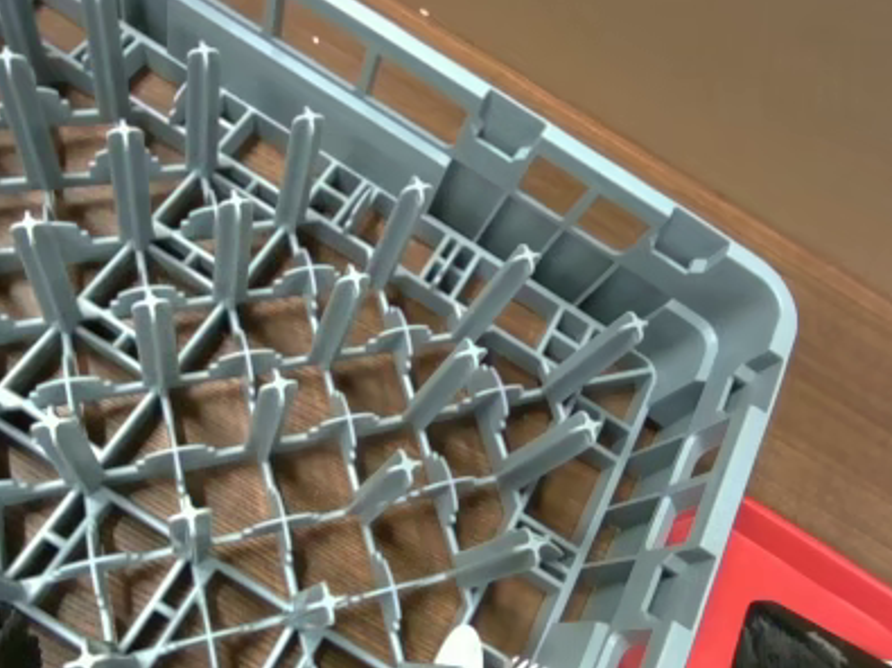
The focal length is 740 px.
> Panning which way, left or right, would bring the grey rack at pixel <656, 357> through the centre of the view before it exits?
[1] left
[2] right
2
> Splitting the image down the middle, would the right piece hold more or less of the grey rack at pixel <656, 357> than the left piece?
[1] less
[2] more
2
